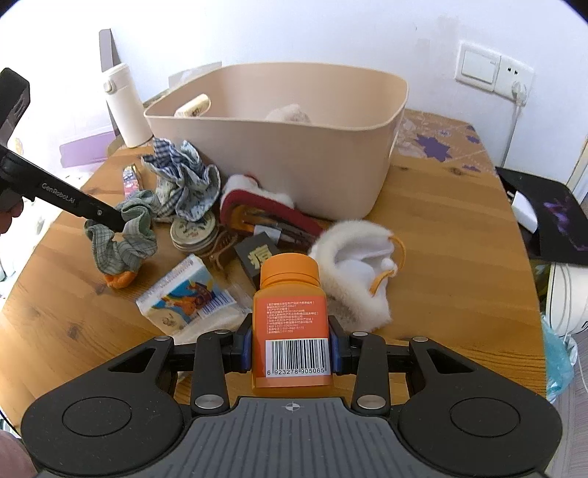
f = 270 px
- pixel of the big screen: Can't see any big screen
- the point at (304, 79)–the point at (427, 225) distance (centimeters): 26.0
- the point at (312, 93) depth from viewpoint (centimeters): 34.3
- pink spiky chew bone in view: N
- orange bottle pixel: (290, 316)
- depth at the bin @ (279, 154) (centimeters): 22.0
